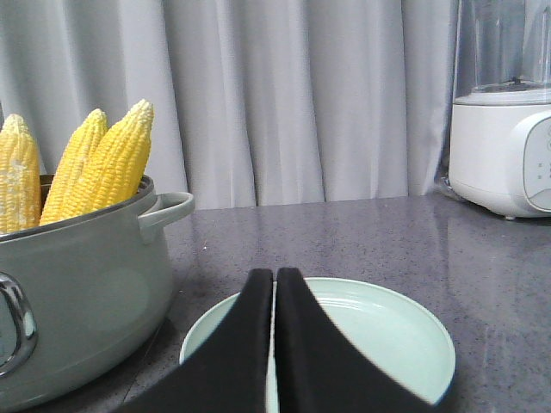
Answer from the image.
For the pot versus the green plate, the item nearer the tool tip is the pot.
